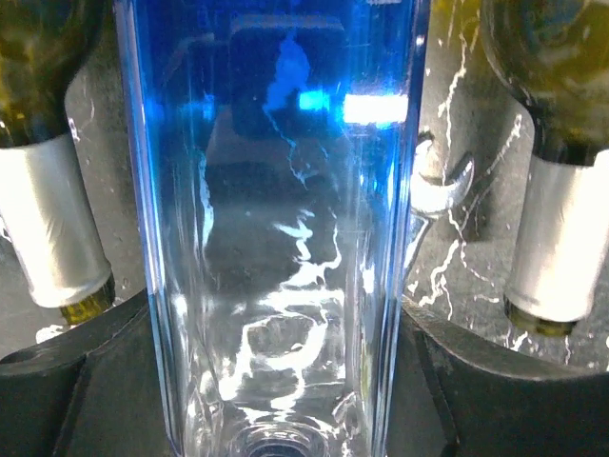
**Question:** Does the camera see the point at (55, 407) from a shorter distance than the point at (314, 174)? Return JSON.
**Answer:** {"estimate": true}

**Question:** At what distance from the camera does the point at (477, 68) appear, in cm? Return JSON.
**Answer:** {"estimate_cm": 16.8}

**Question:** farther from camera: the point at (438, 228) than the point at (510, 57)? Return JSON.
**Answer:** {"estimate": true}

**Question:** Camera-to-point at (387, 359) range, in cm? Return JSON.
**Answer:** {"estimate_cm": 11.1}

